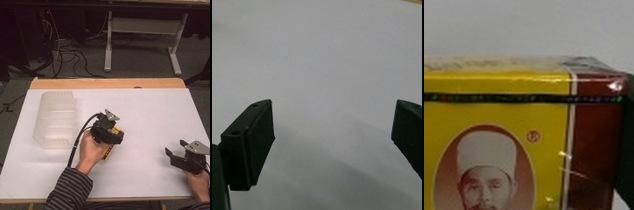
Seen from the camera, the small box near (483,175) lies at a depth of 8.1cm.
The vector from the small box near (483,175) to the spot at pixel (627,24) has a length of 16.4cm.
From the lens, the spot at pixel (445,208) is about 8.2cm away.
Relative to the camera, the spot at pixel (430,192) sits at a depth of 8.0cm.
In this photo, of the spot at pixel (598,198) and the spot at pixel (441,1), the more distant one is the spot at pixel (441,1).
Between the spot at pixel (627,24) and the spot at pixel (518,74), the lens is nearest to the spot at pixel (518,74).
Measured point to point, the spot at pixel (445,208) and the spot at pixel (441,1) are 14.8cm apart.
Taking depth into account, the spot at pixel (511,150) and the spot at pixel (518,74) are 1.5cm apart.
